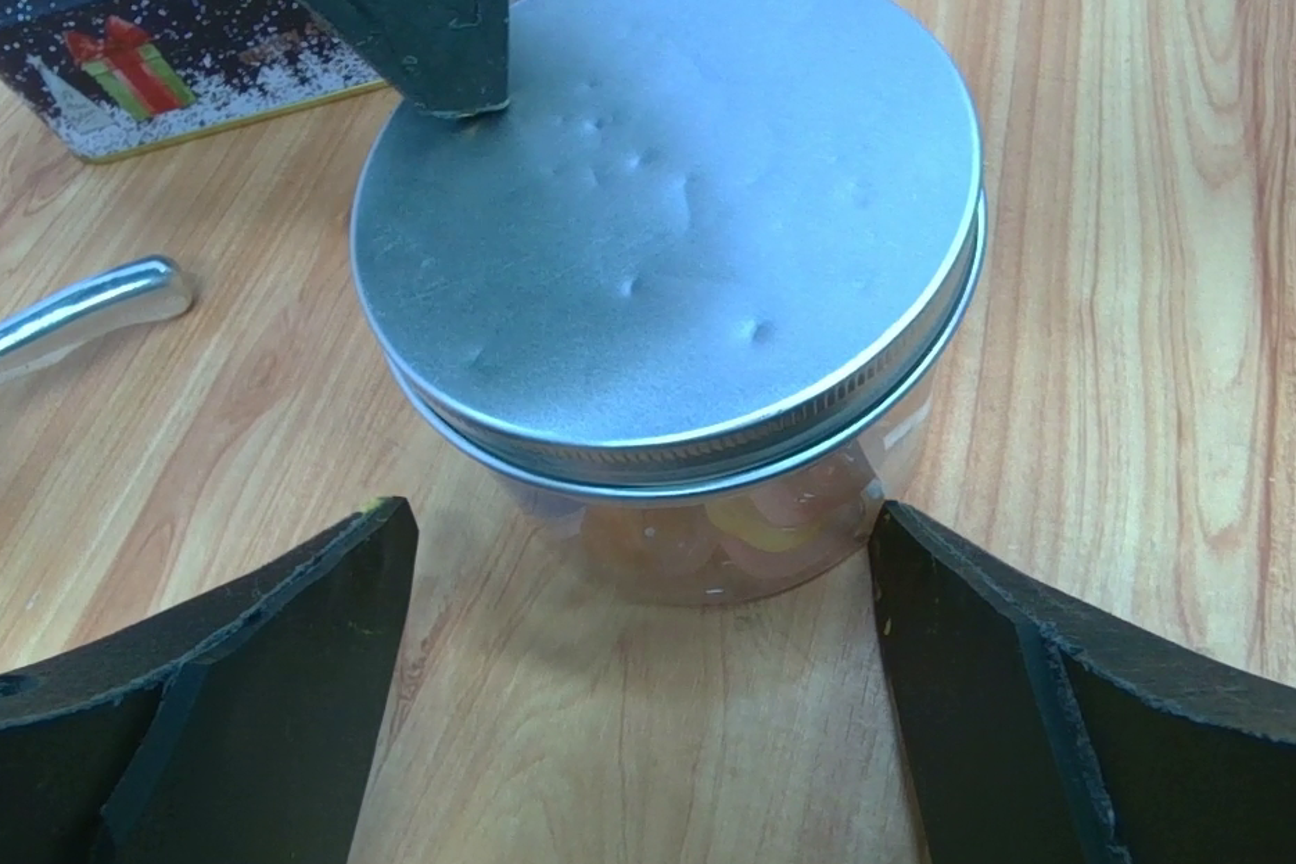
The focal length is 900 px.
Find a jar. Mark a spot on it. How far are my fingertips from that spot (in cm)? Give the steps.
Where the fingertips would meet: pixel (641, 531), depth: about 14.9 cm
Jar: pixel (667, 253), depth: about 10.6 cm
Ahead = object depth - fingertip depth = 10.6 - 14.9 = -4.3 cm
Right of the fingertips: about 0.3 cm
Down from the fingertips: about -3.8 cm
Total distance = sqrt(ahead^2 + right^2 + down^2) = sqrt((-4.3)^2 + 0.3^2 + (-3.8)^2) = 5.7 cm
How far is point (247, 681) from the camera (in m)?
0.088
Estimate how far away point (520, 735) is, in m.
0.149
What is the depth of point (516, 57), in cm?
12.5
